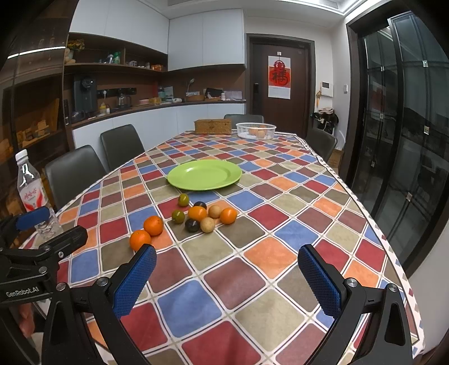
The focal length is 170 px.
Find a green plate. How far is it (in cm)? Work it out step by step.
Pixel: (198, 175)
Endpoints: (167, 177), (241, 172)
Apparent span = sqrt((241 - 167)^2 + (177 - 172)^2) = 74 px
Real span: about 22.1 cm
Distance = focal length * real span / apparent span = 170 * 22.1 / 74 = 50.8 cm
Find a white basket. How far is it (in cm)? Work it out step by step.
Pixel: (248, 131)
Endpoints: (236, 130), (274, 132)
Apparent span = sqrt((274 - 236)^2 + (132 - 130)^2) = 38 px
Real span: about 23.6 cm
Distance = focal length * real span / apparent span = 170 * 23.6 / 38 = 105.6 cm
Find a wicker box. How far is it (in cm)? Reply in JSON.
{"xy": [203, 126], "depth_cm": 113.6}
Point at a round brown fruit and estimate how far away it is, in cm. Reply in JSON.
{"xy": [208, 223], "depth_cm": 30.7}
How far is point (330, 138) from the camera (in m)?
0.716
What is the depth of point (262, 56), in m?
1.922
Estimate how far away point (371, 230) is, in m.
0.291
